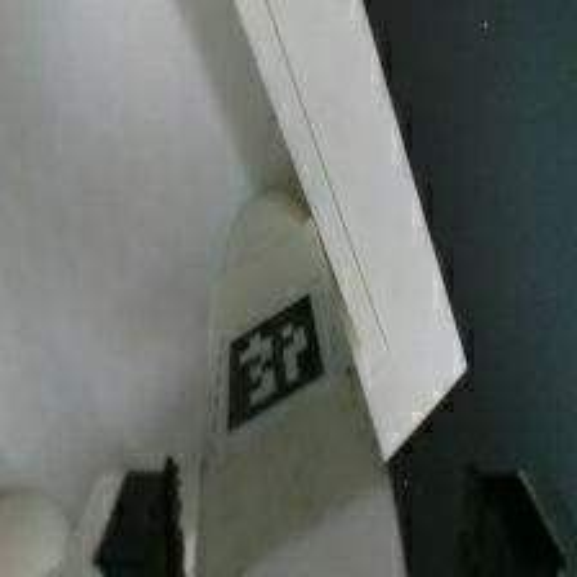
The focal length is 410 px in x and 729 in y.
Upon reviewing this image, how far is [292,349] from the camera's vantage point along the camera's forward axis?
87 millimetres

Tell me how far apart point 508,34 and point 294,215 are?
3.33 inches

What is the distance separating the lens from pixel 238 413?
3.20 inches

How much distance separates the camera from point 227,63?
131 mm

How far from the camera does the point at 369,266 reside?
12.4cm

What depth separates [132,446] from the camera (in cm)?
15.8

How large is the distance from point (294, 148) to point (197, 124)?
0.039m

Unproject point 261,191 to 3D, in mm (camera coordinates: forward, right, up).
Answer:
(141, -11, 18)

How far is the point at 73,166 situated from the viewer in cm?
13.2

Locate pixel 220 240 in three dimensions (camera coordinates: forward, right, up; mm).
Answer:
(144, -26, 9)

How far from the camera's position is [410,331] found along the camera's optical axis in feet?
0.432

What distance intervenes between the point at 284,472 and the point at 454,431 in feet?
0.446

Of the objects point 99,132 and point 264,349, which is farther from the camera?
point 99,132

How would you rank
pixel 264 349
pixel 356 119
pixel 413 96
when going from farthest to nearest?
pixel 413 96, pixel 356 119, pixel 264 349

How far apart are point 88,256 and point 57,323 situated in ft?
0.061

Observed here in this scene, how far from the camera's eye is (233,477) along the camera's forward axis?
0.072 metres

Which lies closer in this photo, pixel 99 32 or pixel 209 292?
pixel 99 32

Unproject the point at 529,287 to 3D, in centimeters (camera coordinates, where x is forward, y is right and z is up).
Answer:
(16.9, 9.8, -0.1)

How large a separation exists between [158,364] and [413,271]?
0.093 metres

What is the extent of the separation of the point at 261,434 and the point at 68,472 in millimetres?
116

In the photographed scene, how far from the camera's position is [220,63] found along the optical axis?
13.0 cm

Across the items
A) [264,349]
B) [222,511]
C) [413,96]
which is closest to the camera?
[222,511]

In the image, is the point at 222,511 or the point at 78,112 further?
the point at 78,112
